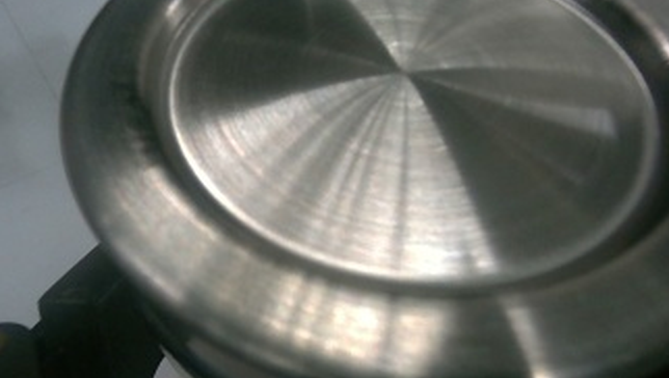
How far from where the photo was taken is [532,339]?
6.2 centimetres

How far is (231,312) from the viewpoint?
2.39 inches

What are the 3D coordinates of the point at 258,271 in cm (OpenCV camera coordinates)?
(-1.1, 1.2, 6.5)

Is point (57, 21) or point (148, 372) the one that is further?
point (57, 21)

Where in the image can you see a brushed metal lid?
[410, 133]

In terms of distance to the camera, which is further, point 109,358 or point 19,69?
point 19,69

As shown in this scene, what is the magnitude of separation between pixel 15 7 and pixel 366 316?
1.452ft

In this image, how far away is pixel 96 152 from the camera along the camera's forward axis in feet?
0.24

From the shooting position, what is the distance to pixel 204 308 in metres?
0.06

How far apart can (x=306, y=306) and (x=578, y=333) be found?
38 millimetres

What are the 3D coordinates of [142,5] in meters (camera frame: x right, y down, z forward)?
(-0.041, -0.039, 0.095)

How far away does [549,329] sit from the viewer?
0.06 metres

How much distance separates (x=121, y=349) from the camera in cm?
7.4

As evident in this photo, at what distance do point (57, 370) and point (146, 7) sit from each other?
0.07 metres

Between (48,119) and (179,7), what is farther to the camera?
(48,119)

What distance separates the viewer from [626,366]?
0.201 feet

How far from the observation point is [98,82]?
8.2 centimetres
